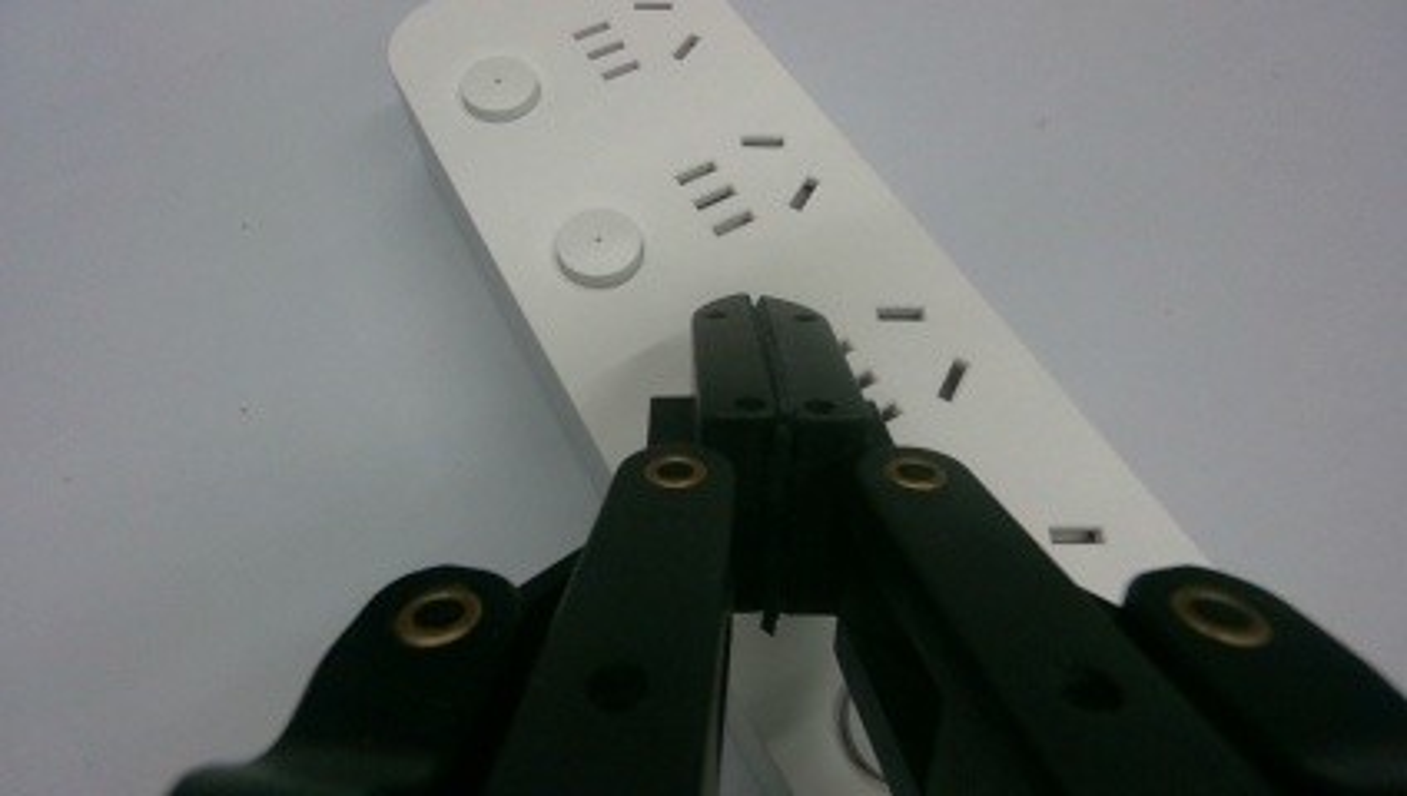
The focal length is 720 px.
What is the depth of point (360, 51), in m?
0.18
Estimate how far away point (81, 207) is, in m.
0.16
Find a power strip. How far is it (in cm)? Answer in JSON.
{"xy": [658, 184], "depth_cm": 12.7}
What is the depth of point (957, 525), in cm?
6.8
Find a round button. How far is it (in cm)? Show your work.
Location: (598, 240)
Endpoints: (555, 248), (642, 248)
Apparent span = 642 - 555 = 87 px
Physical span ≈ 1.4 cm
Distance = focal length · physical span / apparent span = 720 · 1.4 / 87 = 11.6 cm
